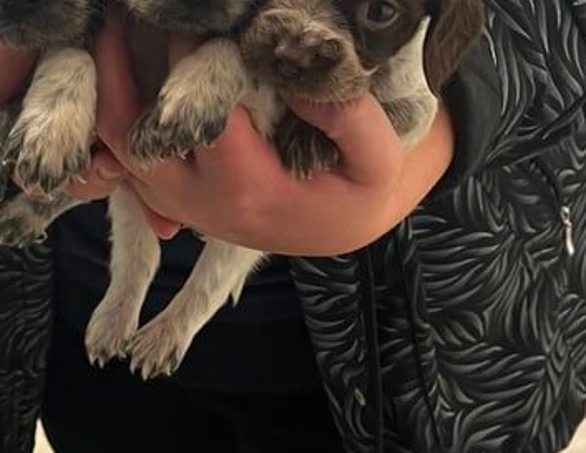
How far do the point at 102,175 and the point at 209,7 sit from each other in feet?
0.40

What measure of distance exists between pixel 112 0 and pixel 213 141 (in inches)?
4.0

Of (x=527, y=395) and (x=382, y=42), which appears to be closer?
(x=382, y=42)

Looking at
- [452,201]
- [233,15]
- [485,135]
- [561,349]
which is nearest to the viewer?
[233,15]

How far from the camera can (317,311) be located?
871 millimetres

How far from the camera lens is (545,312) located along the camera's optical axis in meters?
1.00

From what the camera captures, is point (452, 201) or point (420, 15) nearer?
point (420, 15)

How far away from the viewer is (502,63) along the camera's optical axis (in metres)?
0.76

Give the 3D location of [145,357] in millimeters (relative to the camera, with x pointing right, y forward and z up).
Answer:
(-108, 863, -95)

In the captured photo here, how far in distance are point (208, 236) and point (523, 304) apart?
0.35 metres

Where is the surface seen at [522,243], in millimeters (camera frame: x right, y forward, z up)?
(181, 949, -12)

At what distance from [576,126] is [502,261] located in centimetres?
12

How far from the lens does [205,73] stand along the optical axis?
0.61 m

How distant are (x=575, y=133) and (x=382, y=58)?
0.35m

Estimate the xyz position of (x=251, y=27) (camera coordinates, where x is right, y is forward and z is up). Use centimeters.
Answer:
(-2, 61, 10)

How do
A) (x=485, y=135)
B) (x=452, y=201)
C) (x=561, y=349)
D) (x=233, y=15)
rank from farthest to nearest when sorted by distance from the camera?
(x=561, y=349), (x=452, y=201), (x=485, y=135), (x=233, y=15)

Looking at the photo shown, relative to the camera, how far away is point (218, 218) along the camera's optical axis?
0.65 m

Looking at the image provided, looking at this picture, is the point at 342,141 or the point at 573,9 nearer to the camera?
the point at 342,141

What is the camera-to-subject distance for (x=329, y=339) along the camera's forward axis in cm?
88

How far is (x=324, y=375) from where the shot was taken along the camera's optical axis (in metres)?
0.90

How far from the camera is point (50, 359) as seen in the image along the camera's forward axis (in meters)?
1.09

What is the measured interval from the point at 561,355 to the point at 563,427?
0.10m

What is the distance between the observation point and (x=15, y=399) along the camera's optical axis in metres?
1.05
